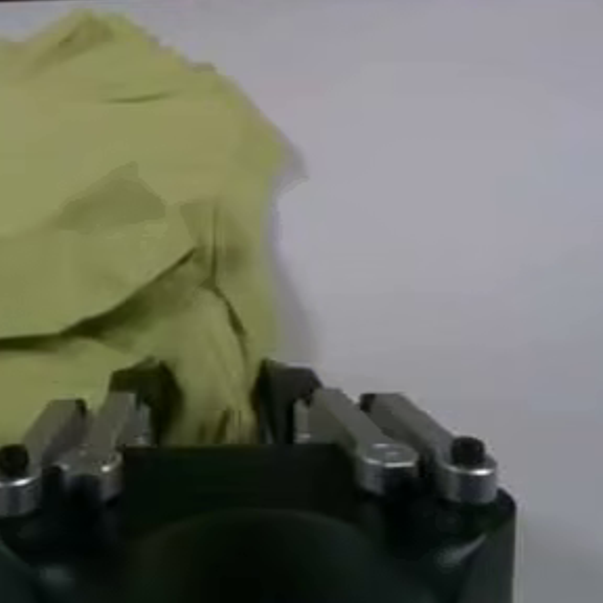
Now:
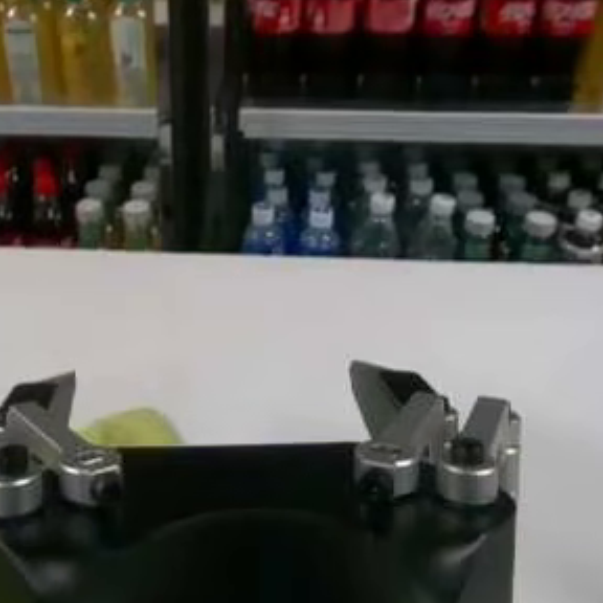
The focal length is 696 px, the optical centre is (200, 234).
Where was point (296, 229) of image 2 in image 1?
hidden
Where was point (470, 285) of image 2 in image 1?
[283, 3]
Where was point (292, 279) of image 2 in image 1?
[156, 7]
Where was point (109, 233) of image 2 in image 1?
hidden
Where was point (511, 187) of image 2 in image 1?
hidden
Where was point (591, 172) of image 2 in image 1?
out of view
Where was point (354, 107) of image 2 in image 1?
out of view
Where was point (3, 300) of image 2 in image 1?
out of view
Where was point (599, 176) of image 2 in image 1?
out of view
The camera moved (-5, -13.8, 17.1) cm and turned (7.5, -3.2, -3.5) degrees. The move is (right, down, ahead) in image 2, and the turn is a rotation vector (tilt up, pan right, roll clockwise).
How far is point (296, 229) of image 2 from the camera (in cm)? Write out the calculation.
Same point in image 1: hidden, so can't triangulate
Depth by eye ~ 101.1 cm
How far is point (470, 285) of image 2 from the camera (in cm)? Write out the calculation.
Same point in image 1: (283, 3)
Lens distortion: small
With the camera's turn undone = (283, 3) rotated by (-7.5, 3.2, 3.5) degrees = (330, 105)
Shift in y = 105 - 285 = -180 px
Pixels from centre = 105 - 234 = -129 px
Depth = (focal length * move down - pixels from centre * move ahead) / shift = (696 * (-13.8) - (-129) * 17.1) / (-180) = (-9604.8 - (-2205.9)) / (-180) = -7398.9 / (-180) = 41.1 cm
